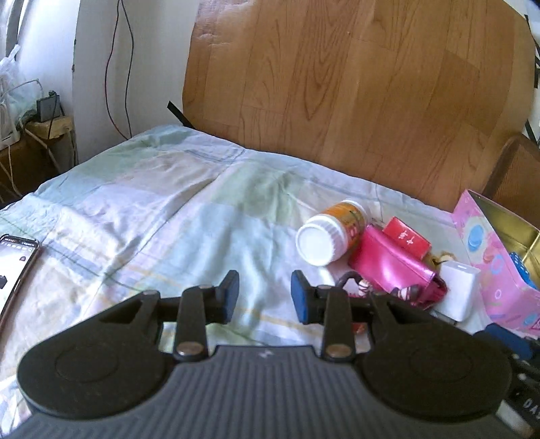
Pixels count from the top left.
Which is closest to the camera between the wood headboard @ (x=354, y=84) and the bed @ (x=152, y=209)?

the bed

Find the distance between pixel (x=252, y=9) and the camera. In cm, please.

36.3 centimeters

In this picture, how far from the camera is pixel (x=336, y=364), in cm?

5.2 centimeters

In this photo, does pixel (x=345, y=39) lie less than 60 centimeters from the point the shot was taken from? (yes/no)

yes

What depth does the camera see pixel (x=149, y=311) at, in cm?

8.2 centimeters

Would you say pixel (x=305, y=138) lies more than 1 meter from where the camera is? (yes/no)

no

